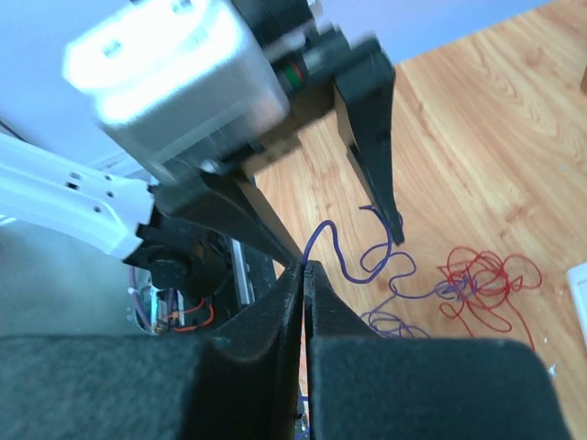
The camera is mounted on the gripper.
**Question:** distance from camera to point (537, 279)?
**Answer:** 37.6 centimetres

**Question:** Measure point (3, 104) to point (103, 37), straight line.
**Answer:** 62.9 centimetres

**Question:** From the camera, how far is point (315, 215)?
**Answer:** 50.7 centimetres

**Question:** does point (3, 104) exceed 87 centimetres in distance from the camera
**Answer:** no

